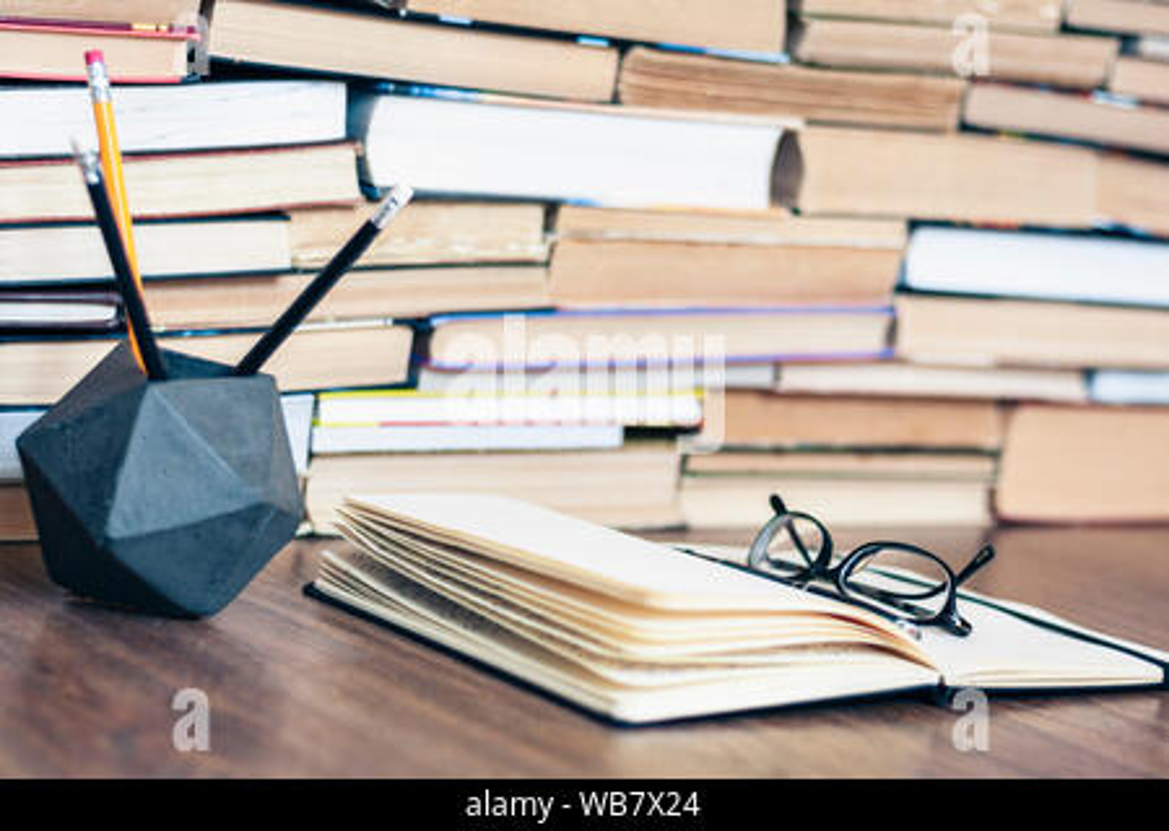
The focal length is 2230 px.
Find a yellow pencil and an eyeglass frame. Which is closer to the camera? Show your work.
Yellow pencil: at (113, 167), depth ~ 89.4 cm
Eyeglass frame: at (861, 562), depth ~ 98.7 cm
Depths: 89.4 < 98.7
Closer to the camera: yellow pencil
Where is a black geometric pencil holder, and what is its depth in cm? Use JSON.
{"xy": [162, 484], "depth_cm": 87.5}
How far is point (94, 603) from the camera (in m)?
0.93
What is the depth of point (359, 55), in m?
1.05
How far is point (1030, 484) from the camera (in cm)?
129.8
